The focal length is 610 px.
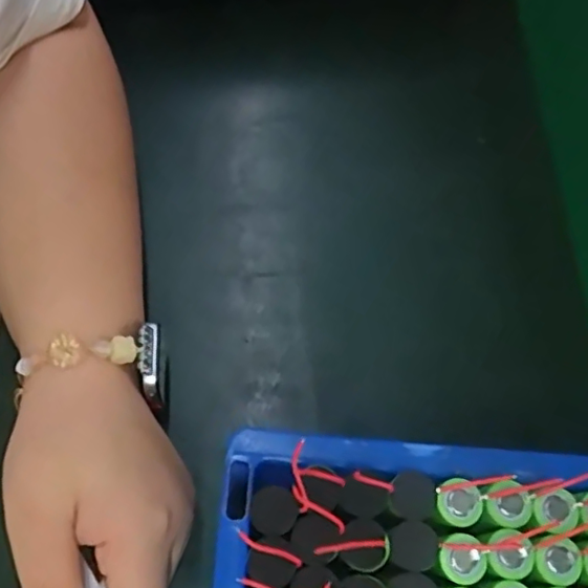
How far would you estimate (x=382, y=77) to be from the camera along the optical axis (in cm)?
42.3

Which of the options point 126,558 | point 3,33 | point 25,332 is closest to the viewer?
point 126,558

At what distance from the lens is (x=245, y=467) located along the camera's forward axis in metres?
0.243

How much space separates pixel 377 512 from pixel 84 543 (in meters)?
0.114

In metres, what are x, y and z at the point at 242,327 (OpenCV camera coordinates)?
(-0.029, 0.019, 0.334)

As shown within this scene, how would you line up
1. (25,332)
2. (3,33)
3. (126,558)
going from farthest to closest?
(3,33), (25,332), (126,558)

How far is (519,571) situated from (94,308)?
0.682 ft

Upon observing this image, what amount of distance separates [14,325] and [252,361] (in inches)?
4.67

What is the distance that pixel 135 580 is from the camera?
221 mm

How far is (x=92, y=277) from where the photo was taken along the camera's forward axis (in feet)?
0.934

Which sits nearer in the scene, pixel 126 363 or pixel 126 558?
pixel 126 558

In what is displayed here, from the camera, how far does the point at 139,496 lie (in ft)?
0.754

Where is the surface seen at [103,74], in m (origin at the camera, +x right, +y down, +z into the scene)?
(-0.102, -0.116, 0.332)

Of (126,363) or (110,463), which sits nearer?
(110,463)

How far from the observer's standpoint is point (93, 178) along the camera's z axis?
303 millimetres

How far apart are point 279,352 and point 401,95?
19.7cm

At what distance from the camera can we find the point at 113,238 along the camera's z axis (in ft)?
0.994

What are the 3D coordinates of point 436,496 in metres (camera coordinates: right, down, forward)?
(0.055, 0.078, 0.228)

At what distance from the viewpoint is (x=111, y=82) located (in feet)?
1.104

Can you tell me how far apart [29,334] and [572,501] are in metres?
0.233

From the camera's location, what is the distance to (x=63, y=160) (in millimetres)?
296

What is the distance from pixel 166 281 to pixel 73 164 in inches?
2.98
